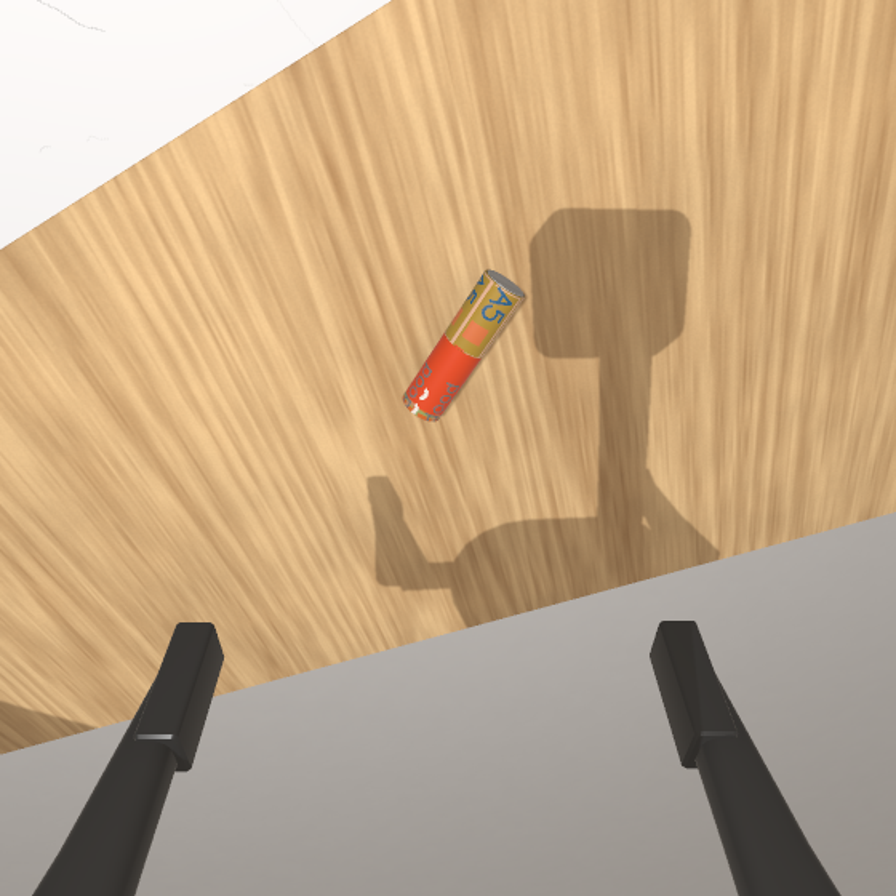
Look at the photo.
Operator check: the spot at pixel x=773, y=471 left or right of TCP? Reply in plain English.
For alignment with the spot at pixel x=773, y=471, the direction of travel is right.

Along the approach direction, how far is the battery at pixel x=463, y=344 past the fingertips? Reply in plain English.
The along-axis distance from the fingertips to the battery at pixel x=463, y=344 works out to 10.3 centimeters.

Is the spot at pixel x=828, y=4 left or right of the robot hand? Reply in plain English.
The spot at pixel x=828, y=4 is positioned to the gripper's right.

